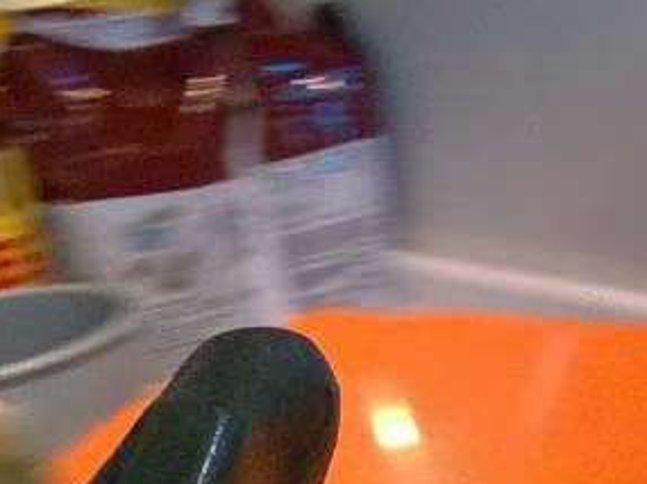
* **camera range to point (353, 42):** 18.9 inches
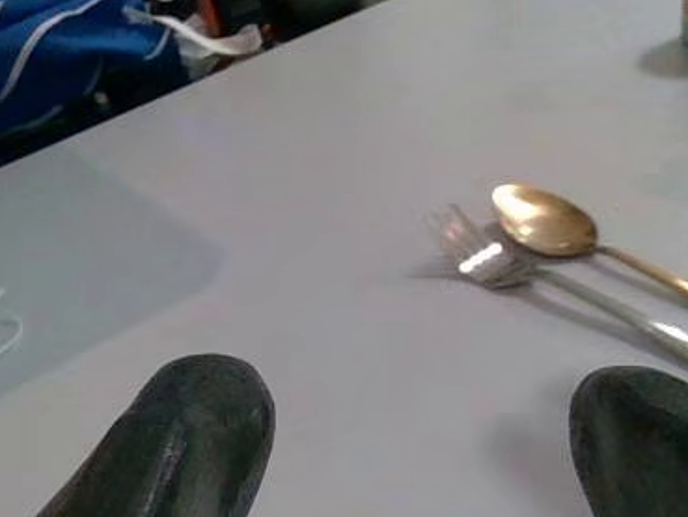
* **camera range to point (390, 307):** 14.2 inches
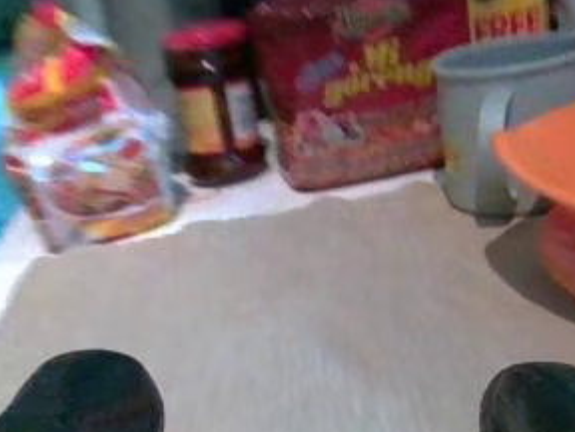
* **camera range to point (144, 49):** 25.0 inches
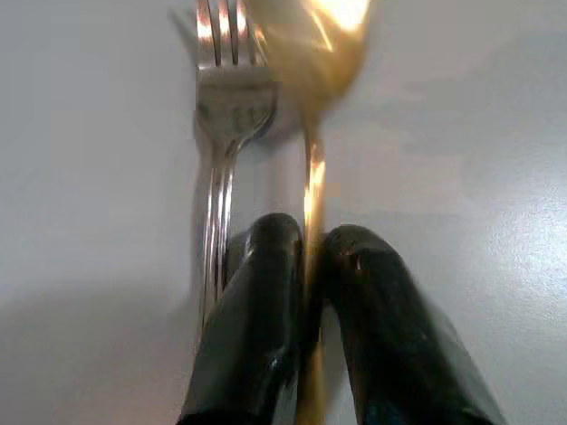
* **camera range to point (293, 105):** 4.5 inches
